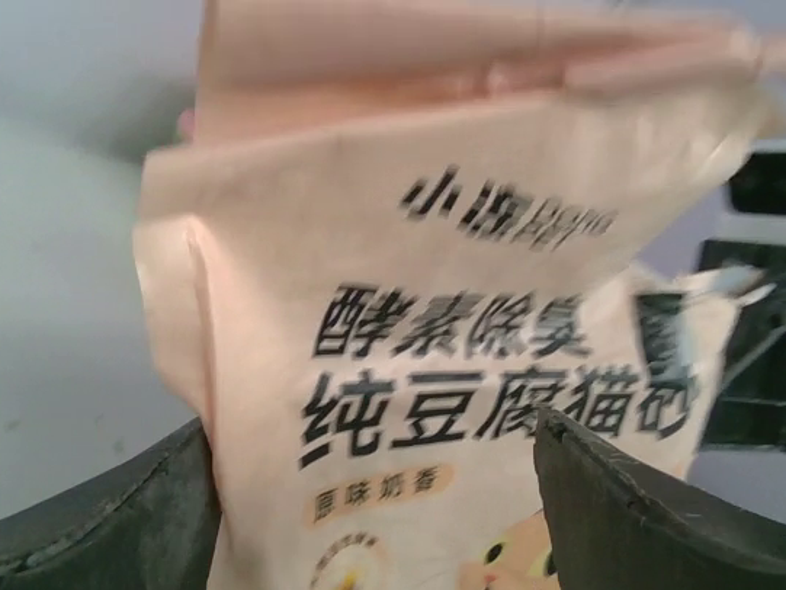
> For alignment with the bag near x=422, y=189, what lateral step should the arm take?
0.008 m to the right
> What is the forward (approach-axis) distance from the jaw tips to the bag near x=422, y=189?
0.022 m
